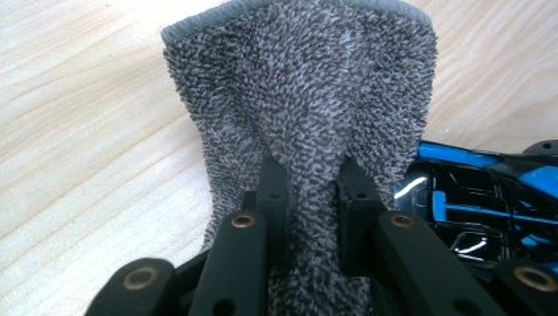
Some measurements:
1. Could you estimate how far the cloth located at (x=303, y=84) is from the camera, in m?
0.086m
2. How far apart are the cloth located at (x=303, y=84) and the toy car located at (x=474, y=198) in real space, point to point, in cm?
8.0cm
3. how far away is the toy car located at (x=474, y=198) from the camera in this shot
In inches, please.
4.3in
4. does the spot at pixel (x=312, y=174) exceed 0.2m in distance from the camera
nope
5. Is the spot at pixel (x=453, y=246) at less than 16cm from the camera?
yep
